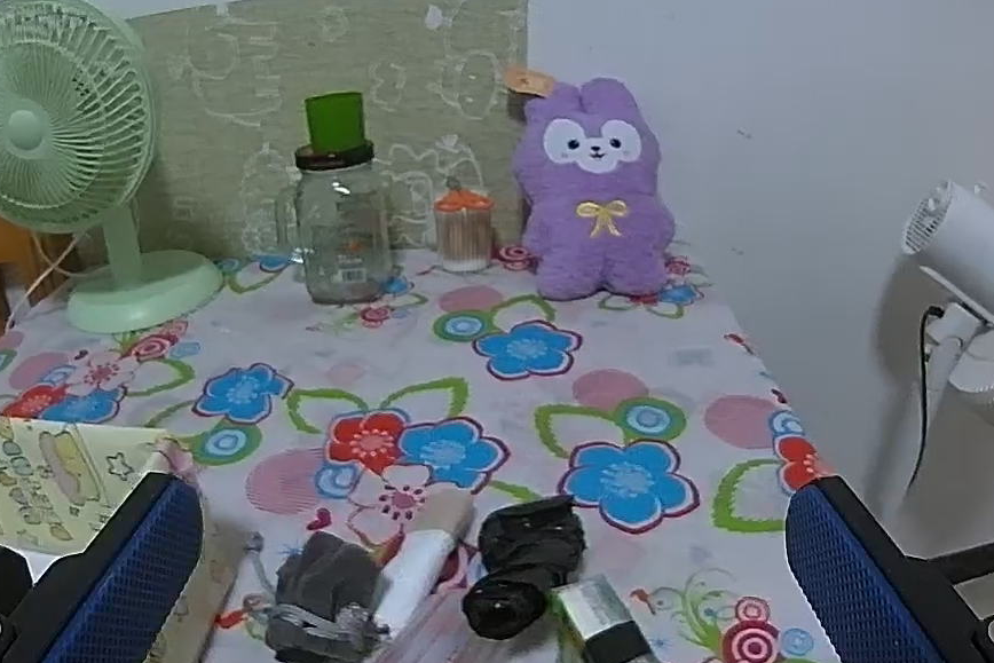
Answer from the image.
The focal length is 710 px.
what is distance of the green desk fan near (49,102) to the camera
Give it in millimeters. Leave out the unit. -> 474
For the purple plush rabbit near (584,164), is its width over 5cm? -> yes
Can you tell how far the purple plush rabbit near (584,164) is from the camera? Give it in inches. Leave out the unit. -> 24.6
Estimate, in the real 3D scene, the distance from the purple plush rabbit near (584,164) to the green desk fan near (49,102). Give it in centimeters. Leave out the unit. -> 46.5
